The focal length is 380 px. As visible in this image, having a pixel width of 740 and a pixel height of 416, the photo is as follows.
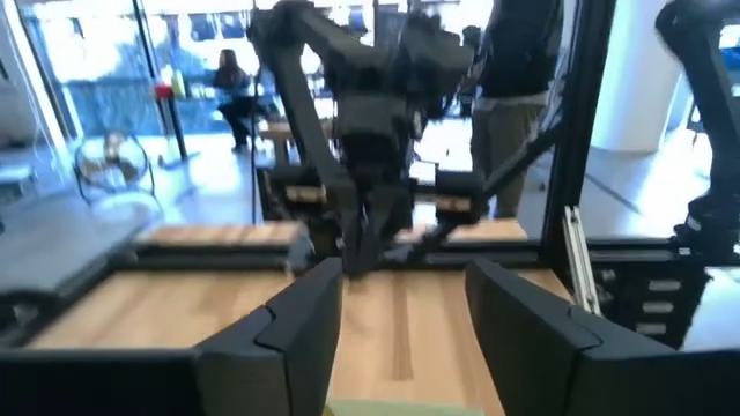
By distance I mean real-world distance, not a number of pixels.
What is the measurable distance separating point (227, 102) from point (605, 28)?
4.51 m

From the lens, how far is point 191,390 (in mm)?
36

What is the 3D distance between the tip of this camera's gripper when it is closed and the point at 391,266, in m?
0.52

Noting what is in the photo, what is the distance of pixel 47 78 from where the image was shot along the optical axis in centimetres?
444.5

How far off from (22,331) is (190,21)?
4.65 m

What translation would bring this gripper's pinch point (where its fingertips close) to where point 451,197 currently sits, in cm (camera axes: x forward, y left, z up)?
(22.6, -6.1, 3.2)

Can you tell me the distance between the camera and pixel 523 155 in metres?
0.55

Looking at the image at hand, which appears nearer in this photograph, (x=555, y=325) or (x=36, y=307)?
(x=555, y=325)

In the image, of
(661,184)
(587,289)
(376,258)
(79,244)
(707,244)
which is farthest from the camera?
(661,184)

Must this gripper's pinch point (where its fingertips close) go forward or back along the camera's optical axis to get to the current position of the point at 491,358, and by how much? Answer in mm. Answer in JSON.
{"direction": "back", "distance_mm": 20}

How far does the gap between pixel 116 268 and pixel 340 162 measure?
1.818 ft

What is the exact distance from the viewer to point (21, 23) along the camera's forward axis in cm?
422.6

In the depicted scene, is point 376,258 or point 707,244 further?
point 707,244

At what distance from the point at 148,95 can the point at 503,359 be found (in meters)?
5.44

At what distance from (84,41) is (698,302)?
18.994 ft

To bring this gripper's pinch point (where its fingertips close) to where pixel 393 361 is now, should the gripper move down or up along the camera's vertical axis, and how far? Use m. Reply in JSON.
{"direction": "down", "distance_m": 0.160}

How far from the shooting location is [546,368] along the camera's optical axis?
0.07 meters

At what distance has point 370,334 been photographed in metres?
0.49

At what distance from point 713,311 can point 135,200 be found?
4.51 meters

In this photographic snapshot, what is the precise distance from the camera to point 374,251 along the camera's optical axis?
33.0cm

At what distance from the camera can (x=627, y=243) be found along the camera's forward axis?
0.64 meters

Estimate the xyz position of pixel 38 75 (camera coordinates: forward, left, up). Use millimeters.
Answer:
(4387, 3953, 1611)

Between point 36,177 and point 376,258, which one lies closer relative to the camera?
point 376,258

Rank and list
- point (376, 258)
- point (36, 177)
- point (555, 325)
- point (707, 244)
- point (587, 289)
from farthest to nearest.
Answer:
point (36, 177)
point (707, 244)
point (587, 289)
point (376, 258)
point (555, 325)

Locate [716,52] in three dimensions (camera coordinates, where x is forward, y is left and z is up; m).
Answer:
(0.505, -0.468, 0.217)

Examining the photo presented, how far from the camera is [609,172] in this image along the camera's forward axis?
3714mm

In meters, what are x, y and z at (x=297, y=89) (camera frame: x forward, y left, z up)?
(0.397, 0.079, 0.130)
